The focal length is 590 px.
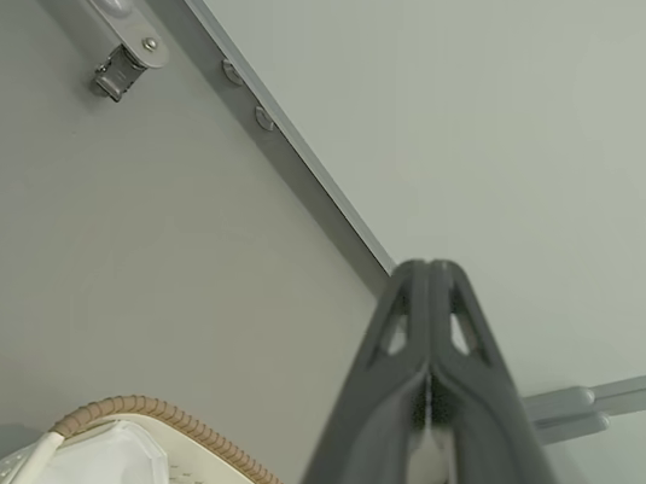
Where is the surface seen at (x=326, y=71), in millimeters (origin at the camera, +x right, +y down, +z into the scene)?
(7, -198, 694)

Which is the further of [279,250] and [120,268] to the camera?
[279,250]

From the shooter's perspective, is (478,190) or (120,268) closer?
(120,268)

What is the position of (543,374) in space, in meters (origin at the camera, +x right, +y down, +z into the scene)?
(0.343, 0.206, 0.873)

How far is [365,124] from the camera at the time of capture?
71.8cm

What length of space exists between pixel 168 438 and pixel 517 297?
1.746 ft

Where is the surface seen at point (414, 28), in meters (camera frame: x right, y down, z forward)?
(0.100, -0.231, 0.628)

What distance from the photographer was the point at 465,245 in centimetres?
77.4

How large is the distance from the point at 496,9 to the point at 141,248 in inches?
17.14

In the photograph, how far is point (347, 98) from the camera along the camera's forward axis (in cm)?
70.6

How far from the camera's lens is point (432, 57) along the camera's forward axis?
2.096 ft

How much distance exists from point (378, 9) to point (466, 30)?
97 mm

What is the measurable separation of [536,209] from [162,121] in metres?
0.455

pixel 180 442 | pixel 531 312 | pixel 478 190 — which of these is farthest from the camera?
pixel 531 312

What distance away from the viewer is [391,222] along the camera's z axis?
2.601 feet

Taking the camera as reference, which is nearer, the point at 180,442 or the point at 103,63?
the point at 180,442

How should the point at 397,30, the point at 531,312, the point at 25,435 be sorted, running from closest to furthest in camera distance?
the point at 25,435 → the point at 397,30 → the point at 531,312

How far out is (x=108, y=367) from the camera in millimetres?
561

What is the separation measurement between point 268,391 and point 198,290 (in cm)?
14.1

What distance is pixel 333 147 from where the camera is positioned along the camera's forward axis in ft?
2.468

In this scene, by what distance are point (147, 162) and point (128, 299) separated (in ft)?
0.519

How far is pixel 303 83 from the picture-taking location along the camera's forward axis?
714mm

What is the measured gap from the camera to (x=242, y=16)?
0.689 metres
